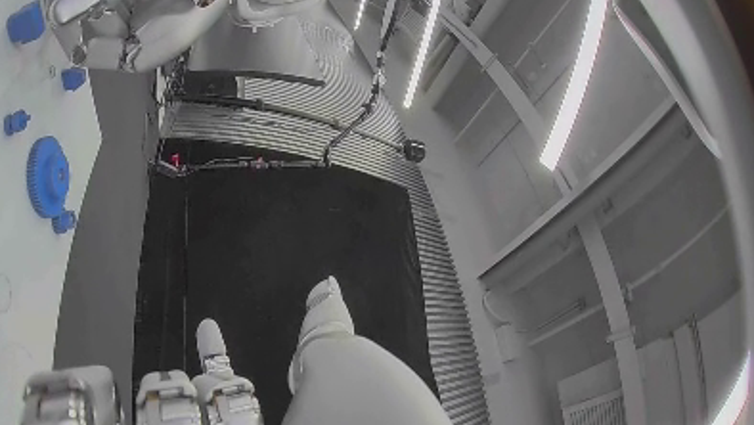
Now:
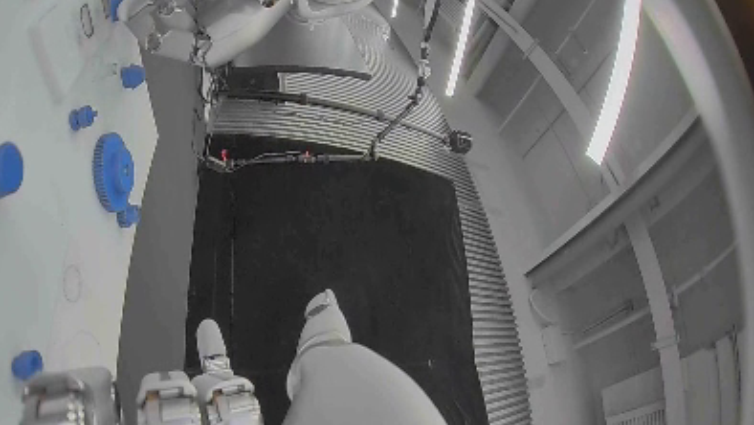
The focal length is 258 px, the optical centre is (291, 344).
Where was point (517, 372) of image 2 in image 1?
[473, 370]
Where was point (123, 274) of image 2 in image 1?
[58, 282]
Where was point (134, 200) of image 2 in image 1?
[70, 205]
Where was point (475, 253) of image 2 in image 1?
[429, 258]
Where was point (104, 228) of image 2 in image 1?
[37, 235]
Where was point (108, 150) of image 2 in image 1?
[42, 154]
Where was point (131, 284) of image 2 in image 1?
[68, 292]
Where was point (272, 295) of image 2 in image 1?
[224, 303]
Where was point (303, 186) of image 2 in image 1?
[257, 193]
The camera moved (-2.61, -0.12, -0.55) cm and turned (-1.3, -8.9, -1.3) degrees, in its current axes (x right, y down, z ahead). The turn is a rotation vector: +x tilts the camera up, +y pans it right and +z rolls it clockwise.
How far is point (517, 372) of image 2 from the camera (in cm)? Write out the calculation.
Match in image 1: (473, 370)
Lens distortion: too large to triangulate
Estimated depth ~ 125.5 cm
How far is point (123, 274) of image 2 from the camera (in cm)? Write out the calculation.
Match in image 1: (58, 282)
Lens distortion: too large to triangulate
Estimated depth ~ 24.8 cm
